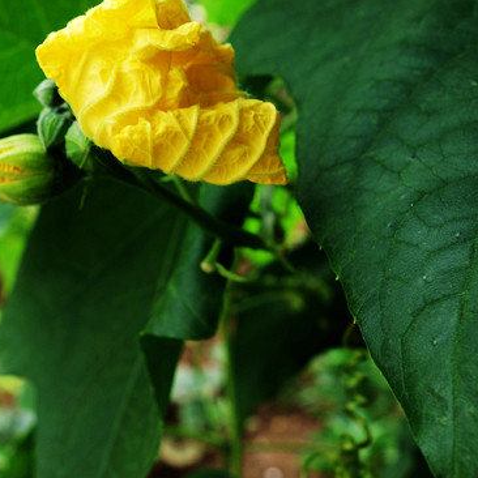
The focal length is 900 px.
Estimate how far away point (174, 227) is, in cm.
25.9
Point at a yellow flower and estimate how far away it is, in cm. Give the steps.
Pixel: (161, 89)
Edges: (72, 21), (284, 183)
Span in pixels = √((284 - 72)² + (183 - 21)²) = 267 px
Physical span ≈ 5.0 cm
Distance = focal length · physical span / span in pixels = 900 · 5.0 / 267 = 16.9 cm
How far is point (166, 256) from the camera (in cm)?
25.6
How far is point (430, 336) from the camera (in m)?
0.154
